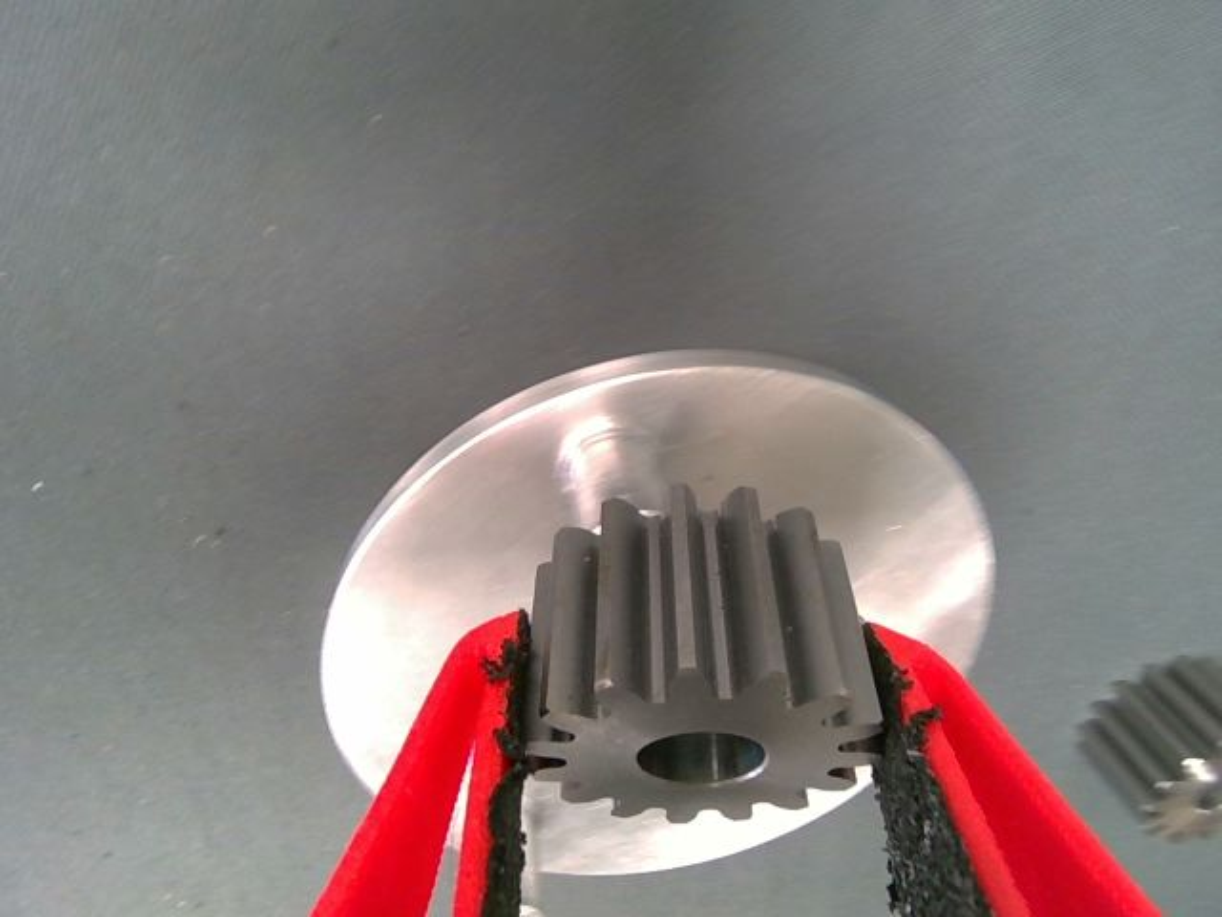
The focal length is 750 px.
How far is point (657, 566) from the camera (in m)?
0.087
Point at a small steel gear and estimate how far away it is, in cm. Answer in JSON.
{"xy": [1152, 736], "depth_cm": 18.1}
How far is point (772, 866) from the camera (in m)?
0.200
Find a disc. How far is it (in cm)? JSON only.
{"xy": [447, 553], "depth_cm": 12.7}
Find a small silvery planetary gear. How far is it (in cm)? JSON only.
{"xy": [701, 679], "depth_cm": 7.6}
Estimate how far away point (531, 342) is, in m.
0.116
